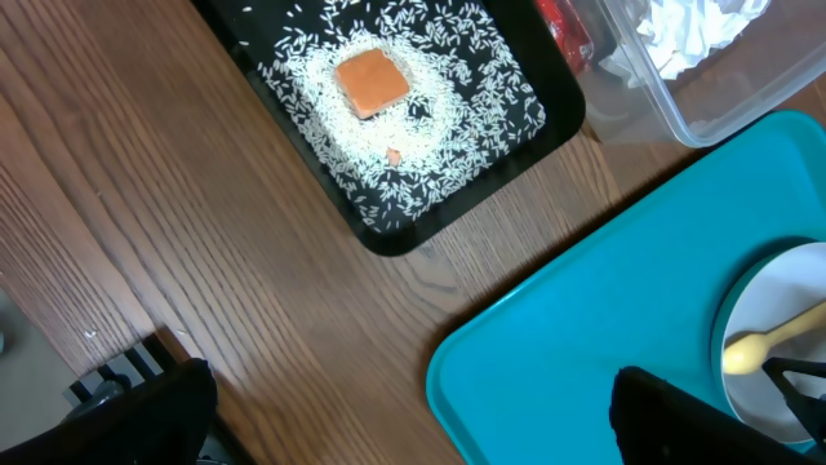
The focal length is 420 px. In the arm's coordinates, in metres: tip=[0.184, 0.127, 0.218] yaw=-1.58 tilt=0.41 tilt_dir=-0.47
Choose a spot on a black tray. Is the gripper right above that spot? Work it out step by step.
Black tray: at (386, 239)
Spot straight below the gripper: (356, 250)
Gap right in the image ≈ 0.022 m
Gap up in the image ≈ 0.008 m
Image right, in the arm's axes = (cos(yaw), sin(yaw)) = (cos(-1.58), sin(-1.58)) = (-0.009, -1.000)
Image up, in the arm's axes = (-sin(yaw), cos(yaw)) = (1.000, -0.009)
Move = gap right · image right + gap up · image up = 0.022 · (-0.009, -1.000) + 0.008 · (1.000, -0.009) = (0.008, -0.022) m
New position = tip + move = (0.184, 0.127) + (0.008, -0.022) = (0.192, 0.105) m
Distance to move = √(0.008² + (-0.022)²) = 0.023 m
Lined up (within 0.02 m)? 0.023 ≥ 0.02, so no
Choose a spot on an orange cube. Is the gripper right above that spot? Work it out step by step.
Orange cube: at (372, 79)
Spot straight below the gripper: (356, 250)
Gap right in the image ≈ 0.009 m
Gap up in the image ≈ 0.119 m
Image right, in the arm's axes = (cos(yaw), sin(yaw)) = (cos(-1.58), sin(-1.58)) = (-0.009, -1.000)
Image up, in the arm's axes = (-sin(yaw), cos(yaw)) = (1.000, -0.009)
Move = gap right · image right + gap up · image up = 0.009 · (-0.009, -1.000) + 0.119 · (1.000, -0.009) = (0.119, -0.010) m
New position = tip + move = (0.184, 0.127) + (0.119, -0.010) = (0.303, 0.117) m
Distance to move = √(0.119² + (-0.010)²) = 0.119 m
Lined up (within 0.02 m)? 0.119 ≥ 0.02, so no
